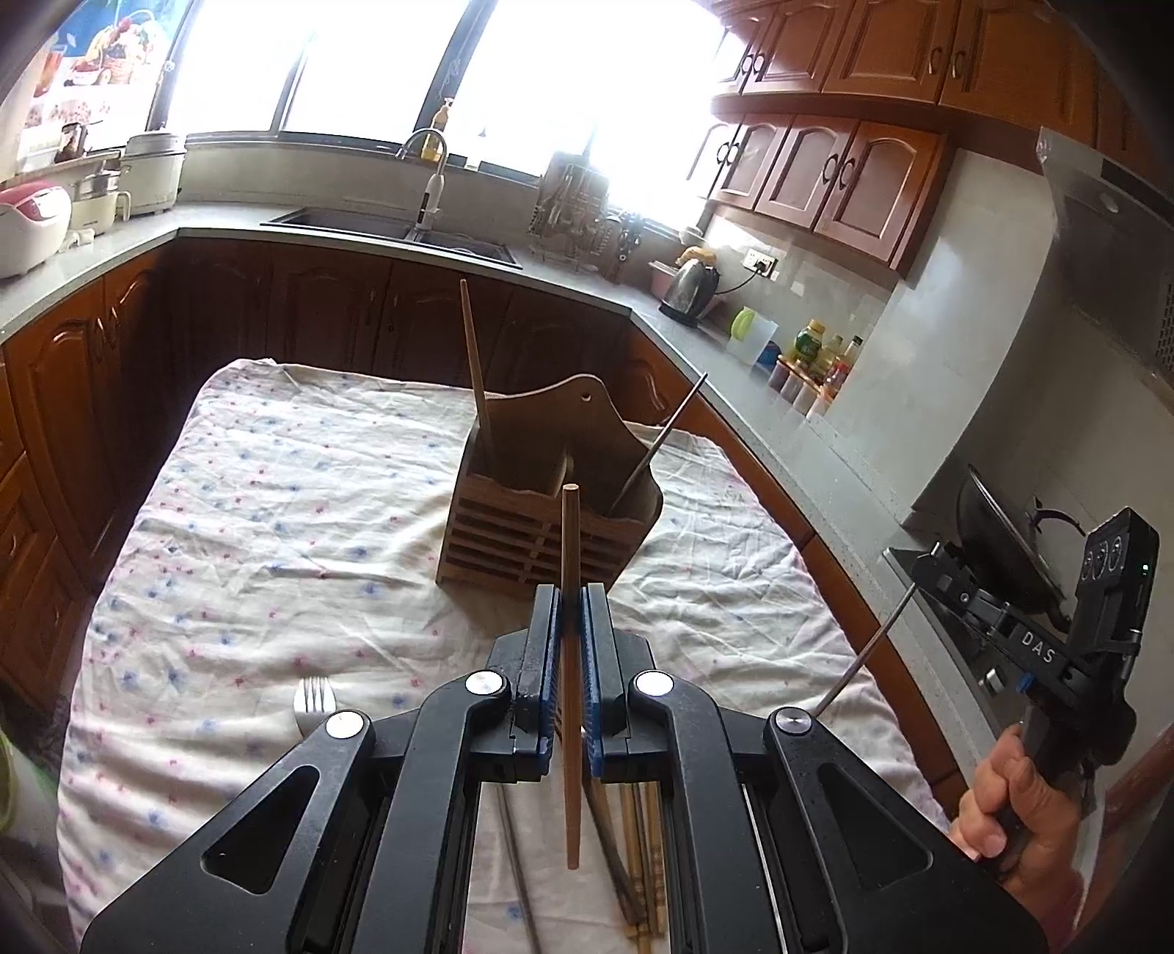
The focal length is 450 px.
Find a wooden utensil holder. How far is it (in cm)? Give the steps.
Location: (503, 534)
Opposite edges: (459, 470), (662, 503)
Size in pixels = √((662 - 459)² + (503 - 470)²) = 206 px
Real size ≈ 14.8 cm
Distance = focal length · real size / size in pixels = 450 · 14.8 / 206 = 32.3 cm
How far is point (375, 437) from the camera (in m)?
0.48
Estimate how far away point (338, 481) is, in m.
0.41
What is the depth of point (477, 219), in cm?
150.2
